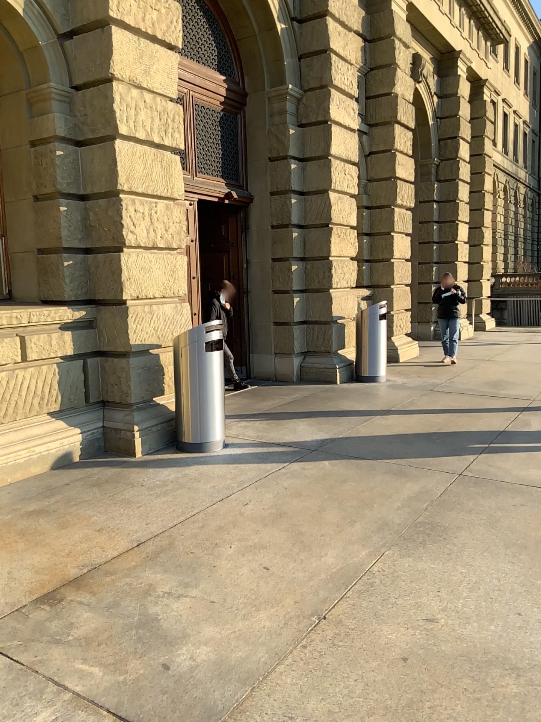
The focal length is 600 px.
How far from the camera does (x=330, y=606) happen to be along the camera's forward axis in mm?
3037

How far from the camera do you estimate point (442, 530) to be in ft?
12.8

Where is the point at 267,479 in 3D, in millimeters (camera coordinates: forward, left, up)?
(4922, 14, -1039)

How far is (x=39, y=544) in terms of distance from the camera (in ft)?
12.2

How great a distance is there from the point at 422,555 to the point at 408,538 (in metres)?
0.24

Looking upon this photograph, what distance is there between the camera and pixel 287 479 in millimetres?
4918

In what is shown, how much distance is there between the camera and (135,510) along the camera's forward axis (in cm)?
429

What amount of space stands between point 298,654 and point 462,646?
74cm

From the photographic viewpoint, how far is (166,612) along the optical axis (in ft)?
9.90

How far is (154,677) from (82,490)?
2342 millimetres

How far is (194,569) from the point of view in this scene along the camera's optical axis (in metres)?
3.44

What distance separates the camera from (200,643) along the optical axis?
2.76m

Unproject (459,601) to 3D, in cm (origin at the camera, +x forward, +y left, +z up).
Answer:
(306, -97, -127)

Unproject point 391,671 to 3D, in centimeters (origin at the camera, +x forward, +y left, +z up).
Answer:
(255, -52, -136)

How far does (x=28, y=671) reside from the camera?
2.60 meters
